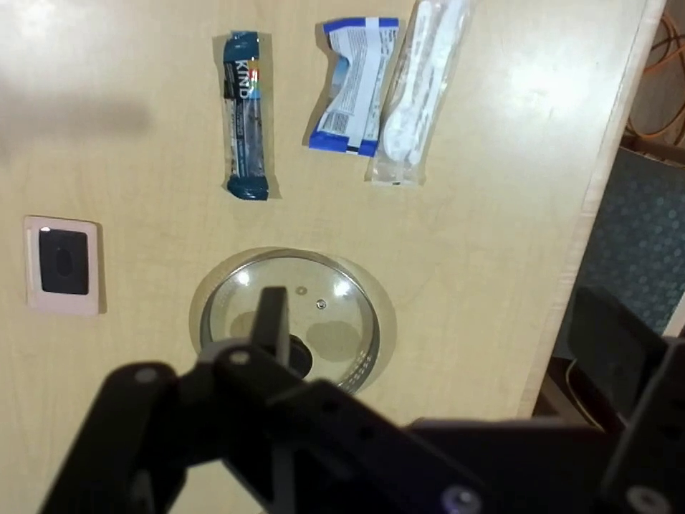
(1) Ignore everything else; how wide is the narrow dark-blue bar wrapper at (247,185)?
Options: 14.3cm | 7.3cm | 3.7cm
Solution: 3.7cm
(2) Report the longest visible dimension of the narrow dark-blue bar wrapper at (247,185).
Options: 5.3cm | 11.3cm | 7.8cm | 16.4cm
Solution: 16.4cm
